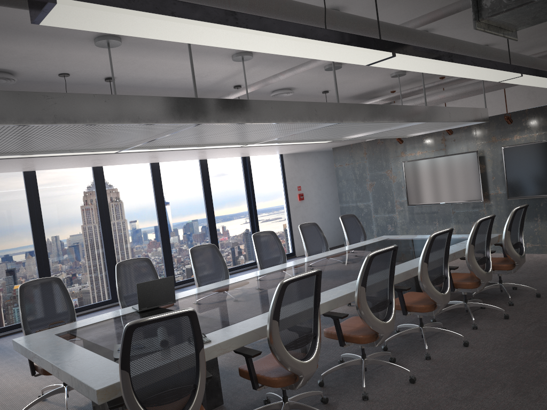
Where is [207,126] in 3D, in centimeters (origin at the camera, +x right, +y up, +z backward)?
(-54, 64, -385)

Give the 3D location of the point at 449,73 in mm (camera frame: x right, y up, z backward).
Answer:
(1356, 1014, -3649)

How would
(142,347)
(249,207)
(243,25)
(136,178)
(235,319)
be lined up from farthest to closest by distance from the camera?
(249,207) → (136,178) → (235,319) → (142,347) → (243,25)

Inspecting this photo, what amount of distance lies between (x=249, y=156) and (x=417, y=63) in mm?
7888

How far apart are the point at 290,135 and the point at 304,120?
3.69 ft

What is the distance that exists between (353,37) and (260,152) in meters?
7.41

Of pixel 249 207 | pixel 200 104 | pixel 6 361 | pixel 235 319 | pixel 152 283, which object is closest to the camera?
pixel 200 104

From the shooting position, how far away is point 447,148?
30.6ft

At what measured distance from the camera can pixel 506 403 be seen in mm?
3404

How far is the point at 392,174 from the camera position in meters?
10.3

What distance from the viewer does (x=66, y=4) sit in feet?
5.24

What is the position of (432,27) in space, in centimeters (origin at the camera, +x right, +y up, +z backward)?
(183, 205, -546)

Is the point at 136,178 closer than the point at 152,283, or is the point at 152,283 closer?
the point at 152,283

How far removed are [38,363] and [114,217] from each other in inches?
216

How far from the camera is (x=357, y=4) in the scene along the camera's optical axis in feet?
14.5

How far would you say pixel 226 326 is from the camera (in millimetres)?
3627

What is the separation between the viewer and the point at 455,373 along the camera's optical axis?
399 cm

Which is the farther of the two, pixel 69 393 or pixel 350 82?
pixel 350 82

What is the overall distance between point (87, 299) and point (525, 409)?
23.5 ft

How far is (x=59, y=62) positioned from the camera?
16.3 feet

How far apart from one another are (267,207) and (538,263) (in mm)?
5743

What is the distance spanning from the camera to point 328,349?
4.95m

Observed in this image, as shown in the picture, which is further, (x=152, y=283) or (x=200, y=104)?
(x=152, y=283)
